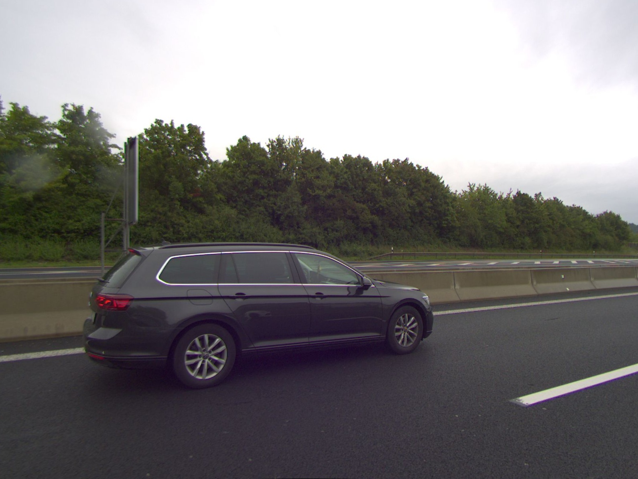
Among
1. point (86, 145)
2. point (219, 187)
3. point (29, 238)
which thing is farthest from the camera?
point (219, 187)

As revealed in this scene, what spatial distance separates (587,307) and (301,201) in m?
40.8

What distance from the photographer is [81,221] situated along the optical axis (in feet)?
96.7

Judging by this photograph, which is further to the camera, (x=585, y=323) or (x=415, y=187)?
(x=415, y=187)

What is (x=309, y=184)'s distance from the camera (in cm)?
4605

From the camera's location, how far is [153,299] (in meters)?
3.77

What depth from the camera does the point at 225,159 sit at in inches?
1631

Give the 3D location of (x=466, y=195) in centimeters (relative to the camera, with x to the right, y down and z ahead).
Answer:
(2576, -737, 6942)

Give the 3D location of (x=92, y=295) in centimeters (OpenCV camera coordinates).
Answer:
(-207, 50, 354)

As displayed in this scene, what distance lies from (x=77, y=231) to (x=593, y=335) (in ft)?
106

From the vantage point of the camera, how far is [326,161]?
165 ft

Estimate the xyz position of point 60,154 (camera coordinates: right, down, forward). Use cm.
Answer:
(-2081, -653, 3115)

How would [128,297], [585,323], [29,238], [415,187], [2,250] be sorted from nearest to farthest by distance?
[128,297] < [585,323] < [2,250] < [29,238] < [415,187]

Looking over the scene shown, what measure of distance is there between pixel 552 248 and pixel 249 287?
8599cm

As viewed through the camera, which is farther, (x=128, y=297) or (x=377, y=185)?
(x=377, y=185)

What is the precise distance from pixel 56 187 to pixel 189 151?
12023mm

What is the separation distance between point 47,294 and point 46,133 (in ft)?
105

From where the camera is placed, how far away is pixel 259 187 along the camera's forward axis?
4008 cm

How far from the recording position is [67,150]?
34.6 meters

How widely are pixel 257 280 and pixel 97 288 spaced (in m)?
1.56

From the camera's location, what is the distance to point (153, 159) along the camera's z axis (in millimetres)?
34358

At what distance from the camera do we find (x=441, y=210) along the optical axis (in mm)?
58632

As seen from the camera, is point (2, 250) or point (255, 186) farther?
point (255, 186)
